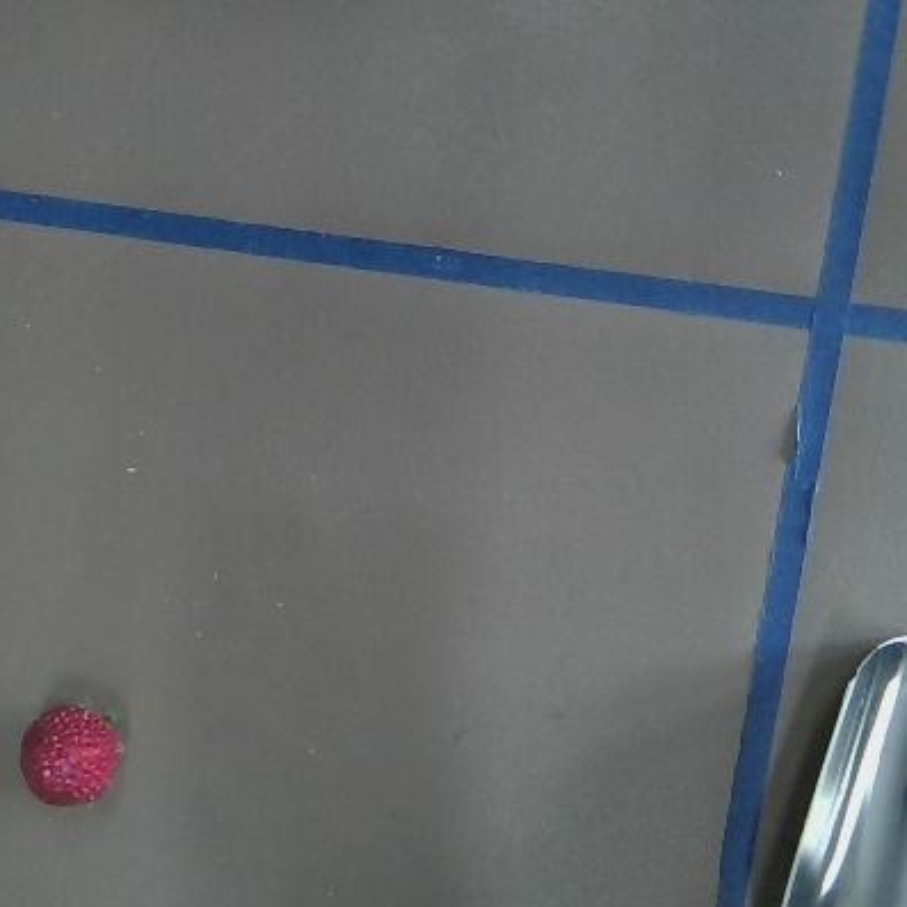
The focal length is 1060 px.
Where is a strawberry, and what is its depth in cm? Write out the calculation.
Pixel: (71, 743)
Endpoints: (21, 756), (122, 756)
Size in pixels = 122 - 21 = 101 px
True size: about 3.1 cm
Depth = focal length * true size / size in pixels = 1060 * 3.1 / 101 = 32.5 cm
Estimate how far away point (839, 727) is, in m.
0.318
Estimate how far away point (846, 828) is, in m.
0.317
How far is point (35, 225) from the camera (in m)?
0.351
